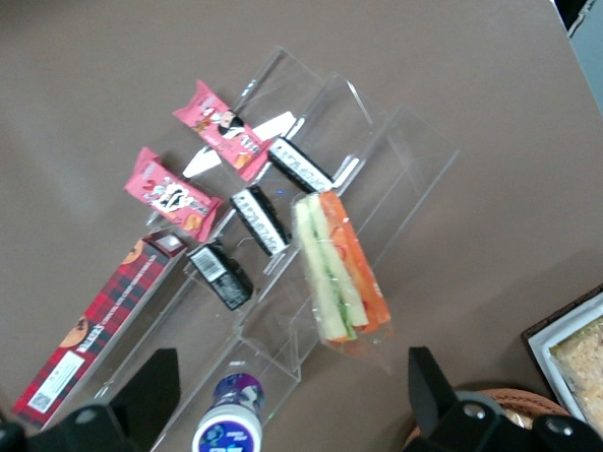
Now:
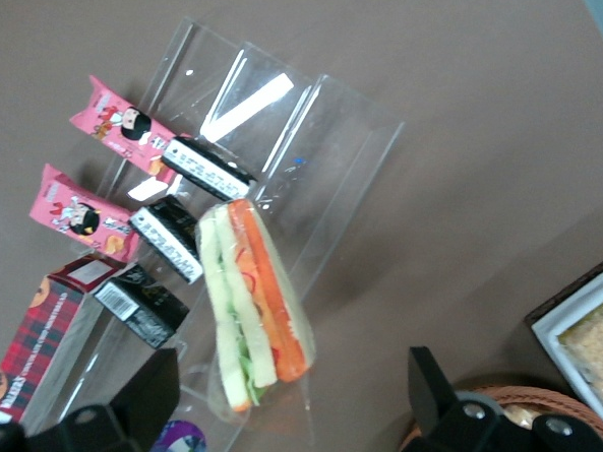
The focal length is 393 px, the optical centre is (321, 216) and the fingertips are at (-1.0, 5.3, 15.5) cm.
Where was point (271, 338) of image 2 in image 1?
[361, 294]
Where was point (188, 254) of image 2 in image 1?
[274, 232]
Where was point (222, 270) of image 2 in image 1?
[318, 242]
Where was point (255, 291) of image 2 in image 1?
[346, 259]
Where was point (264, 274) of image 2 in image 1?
[353, 248]
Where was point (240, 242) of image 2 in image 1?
[332, 222]
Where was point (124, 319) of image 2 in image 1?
[211, 280]
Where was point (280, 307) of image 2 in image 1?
[366, 272]
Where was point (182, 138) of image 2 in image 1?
[284, 138]
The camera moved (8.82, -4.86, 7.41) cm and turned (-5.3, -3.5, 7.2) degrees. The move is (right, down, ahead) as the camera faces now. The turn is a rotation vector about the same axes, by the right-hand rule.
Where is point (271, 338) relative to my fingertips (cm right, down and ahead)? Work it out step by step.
Same point in image 1: (361, 294)
Lens distortion: small
With the camera's turn undone = (361, 294) rotated by (5.3, 3.5, -7.2) degrees = (392, 250)
Shift in x = 392 - 271 = 121 px
Pixels from centre = 392 - 321 = 71 px
Depth = (focal length * move right - pixels from centre * move ahead) / shift = (393 * 8.82 - 71 * 7.41) / 121 = (3466.26 - 526.11) / 121 = 2940.15 / 121 = 24.3 cm
Right of the camera = (x - centre x) * depth / focal length = (271 - 321) * 24.3 / 393 = -3.1 cm
Down from the camera = (y - centre y) * depth / focal length = (338 - 216) * 24.3 / 393 = 7.5 cm
Offset = (right, down, depth) - fingertips = (-3.1, 7.5, 24.3) - (-1.0, 5.3, 15.5) = (-2.1, 2.2, 8.8) cm
Between the fingers? no
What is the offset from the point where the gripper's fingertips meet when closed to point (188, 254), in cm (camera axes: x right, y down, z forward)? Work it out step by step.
Same point in image 1: (274, 232)
Lens distortion: small
With the camera's turn undone = (274, 232) rotated by (5.3, 3.5, -7.2) degrees = (298, 200)
Shift in x = 298 - 188 = 110 px
Pixels from centre = 298 - 321 = -23 px
Depth = (focal length * move right - pixels from centre * move ahead) / shift = (393 * 8.82 - (-23) * 7.41) / 110 = (3466.26 - (-170.43)) / 110 = 3636.69 / 110 = 33.1 cm
Right of the camera = (x - centre x) * depth / focal length = (188 - 321) * 33.1 / 393 = -11.2 cm
Down from the camera = (y - centre y) * depth / focal length = (254 - 216) * 33.1 / 393 = 3.2 cm
Offset = (right, down, depth) - fingertips = (-11.2, 3.2, 33.1) - (-1.0, 5.3, 15.5) = (-10.2, -2.1, 17.6) cm
Between the fingers? no
